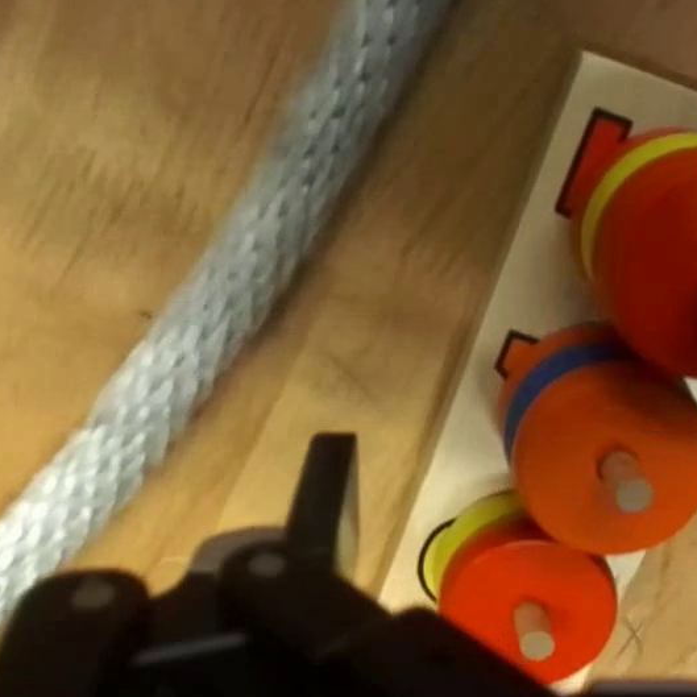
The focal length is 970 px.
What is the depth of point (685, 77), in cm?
19.5
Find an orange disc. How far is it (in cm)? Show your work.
Pixel: (519, 575)
Edge pixels: (460, 549), (604, 643)
Size in pixels = √((604 − 460)² + (643 − 549)²) = 172 px
True size ≈ 3.6 cm
Distance from the camera = focal length × true size / size in pixels = 970 × 3.6 / 172 = 20.3 cm
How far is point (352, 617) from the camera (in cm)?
10.1
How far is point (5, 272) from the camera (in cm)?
20.3
